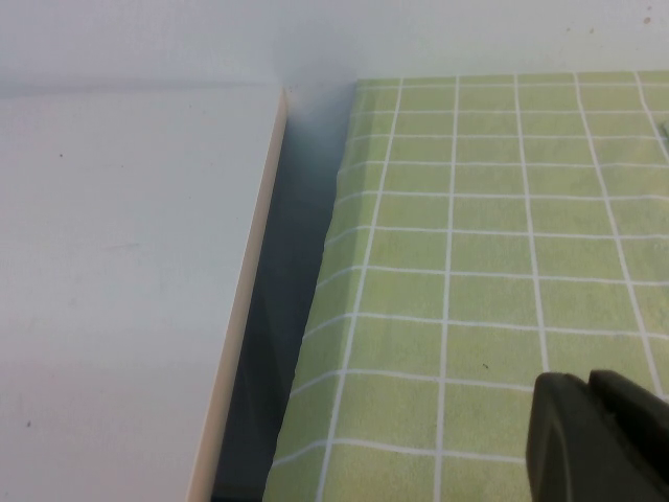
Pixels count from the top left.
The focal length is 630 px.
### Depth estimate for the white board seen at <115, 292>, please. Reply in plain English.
That's 41.0 centimeters.

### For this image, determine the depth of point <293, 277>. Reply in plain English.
It's 75.5 centimeters away.

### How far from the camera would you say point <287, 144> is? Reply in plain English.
64.2 centimeters from the camera.

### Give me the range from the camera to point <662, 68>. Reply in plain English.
54.6 centimeters from the camera.

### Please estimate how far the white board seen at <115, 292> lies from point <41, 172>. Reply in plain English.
Looks like 19.2 centimeters.

